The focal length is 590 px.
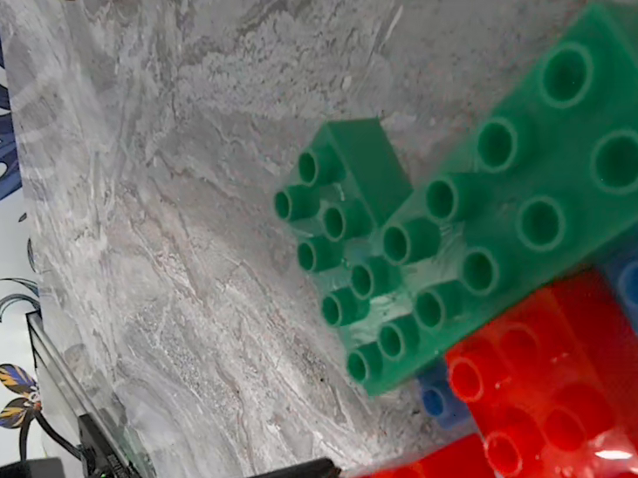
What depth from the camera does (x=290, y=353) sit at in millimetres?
251

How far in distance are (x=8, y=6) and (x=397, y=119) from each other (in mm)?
473

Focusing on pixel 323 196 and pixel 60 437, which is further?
pixel 60 437

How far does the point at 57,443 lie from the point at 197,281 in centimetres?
46.3

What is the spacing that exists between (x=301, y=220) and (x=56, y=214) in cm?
43.0

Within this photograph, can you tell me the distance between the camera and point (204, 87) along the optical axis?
0.275 m

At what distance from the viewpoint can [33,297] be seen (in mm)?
704

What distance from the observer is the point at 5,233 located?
0.667 meters

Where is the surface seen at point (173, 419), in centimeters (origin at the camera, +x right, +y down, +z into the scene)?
(-9.9, 11.4, 38.0)

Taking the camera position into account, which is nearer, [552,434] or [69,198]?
[552,434]

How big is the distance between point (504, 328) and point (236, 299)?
0.186 meters

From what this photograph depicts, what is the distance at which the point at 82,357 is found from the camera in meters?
0.545

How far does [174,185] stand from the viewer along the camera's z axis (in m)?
0.316

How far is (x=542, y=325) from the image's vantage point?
107 mm

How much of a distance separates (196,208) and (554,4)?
0.652 ft

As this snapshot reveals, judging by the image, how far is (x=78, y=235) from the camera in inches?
19.01

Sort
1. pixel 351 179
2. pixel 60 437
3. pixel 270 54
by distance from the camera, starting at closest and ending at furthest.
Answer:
pixel 351 179, pixel 270 54, pixel 60 437

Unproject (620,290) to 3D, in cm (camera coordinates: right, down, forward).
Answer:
(5.7, 1.0, 11.2)

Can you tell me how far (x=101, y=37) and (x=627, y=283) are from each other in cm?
33.5

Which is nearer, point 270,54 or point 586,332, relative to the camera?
point 586,332

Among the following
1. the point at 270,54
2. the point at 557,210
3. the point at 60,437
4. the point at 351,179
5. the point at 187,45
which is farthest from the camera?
the point at 60,437

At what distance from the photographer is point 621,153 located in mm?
96

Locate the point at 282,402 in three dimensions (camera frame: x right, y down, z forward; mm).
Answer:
(-17, 71, 262)
